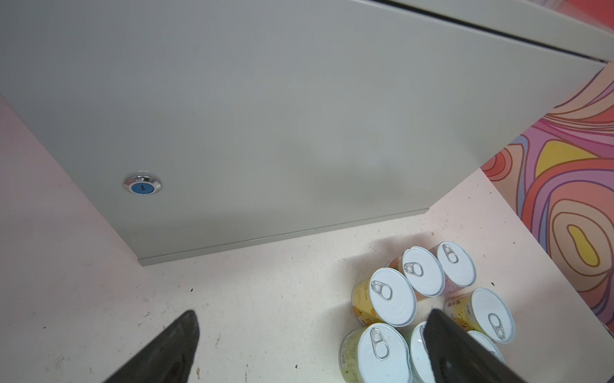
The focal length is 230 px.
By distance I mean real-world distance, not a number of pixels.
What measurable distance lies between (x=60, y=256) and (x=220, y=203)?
0.235 meters

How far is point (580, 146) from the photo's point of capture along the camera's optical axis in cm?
53.0

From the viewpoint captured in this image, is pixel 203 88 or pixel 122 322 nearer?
pixel 203 88

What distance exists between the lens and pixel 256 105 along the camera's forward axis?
0.173m

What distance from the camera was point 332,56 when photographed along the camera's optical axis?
0.518ft

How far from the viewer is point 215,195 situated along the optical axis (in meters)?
0.248

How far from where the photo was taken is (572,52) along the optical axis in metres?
0.229

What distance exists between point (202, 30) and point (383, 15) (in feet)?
0.353

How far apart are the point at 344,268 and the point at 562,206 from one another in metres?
0.608

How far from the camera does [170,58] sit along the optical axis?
13.1 centimetres

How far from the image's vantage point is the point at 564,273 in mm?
580

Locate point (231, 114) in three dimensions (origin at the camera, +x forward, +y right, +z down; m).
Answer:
(0.172, -0.056, -0.053)

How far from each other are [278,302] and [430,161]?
293 mm

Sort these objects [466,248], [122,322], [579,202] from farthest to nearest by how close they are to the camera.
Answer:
[579,202]
[466,248]
[122,322]

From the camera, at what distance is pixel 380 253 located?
17.05 inches

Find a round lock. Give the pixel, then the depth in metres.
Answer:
[142, 183], 0.199 metres

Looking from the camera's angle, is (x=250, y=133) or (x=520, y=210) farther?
(x=520, y=210)

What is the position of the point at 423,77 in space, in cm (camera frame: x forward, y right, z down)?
(19.7, 10.0, -9.1)
